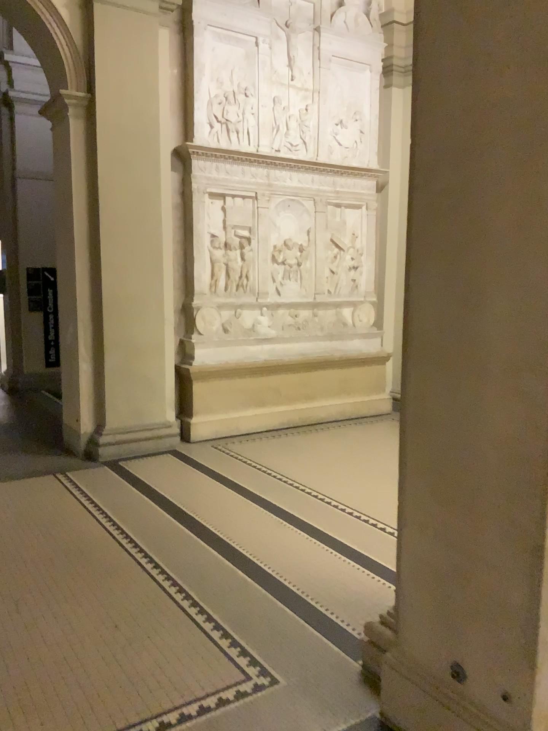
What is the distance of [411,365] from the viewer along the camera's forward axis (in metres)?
2.07

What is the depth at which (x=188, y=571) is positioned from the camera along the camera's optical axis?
10.9ft

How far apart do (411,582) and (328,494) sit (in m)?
2.45

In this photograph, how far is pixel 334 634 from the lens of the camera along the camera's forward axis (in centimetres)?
273

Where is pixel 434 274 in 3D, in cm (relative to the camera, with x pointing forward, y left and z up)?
(198, -52, 27)

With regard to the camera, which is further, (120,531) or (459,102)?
(120,531)

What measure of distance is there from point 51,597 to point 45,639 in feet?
1.24

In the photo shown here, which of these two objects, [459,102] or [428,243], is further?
[428,243]

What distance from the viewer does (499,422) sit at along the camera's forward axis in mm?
1787

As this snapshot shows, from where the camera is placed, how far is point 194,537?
3762mm

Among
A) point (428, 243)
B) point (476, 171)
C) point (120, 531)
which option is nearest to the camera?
point (476, 171)

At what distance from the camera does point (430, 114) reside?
6.37 ft

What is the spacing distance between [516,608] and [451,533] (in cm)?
28

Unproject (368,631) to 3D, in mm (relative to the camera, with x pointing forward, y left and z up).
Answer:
(2473, -387, -1109)

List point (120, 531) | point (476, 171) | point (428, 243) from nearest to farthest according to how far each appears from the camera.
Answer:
1. point (476, 171)
2. point (428, 243)
3. point (120, 531)

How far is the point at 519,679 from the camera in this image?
5.87 feet

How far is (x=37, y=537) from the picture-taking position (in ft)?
12.3

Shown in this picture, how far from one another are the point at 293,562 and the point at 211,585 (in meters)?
0.52

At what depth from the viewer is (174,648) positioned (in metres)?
2.62

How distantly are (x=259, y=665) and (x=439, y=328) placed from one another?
1582mm

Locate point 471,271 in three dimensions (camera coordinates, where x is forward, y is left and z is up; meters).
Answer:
(1.84, -0.60, 0.26)

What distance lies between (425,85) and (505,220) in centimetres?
56
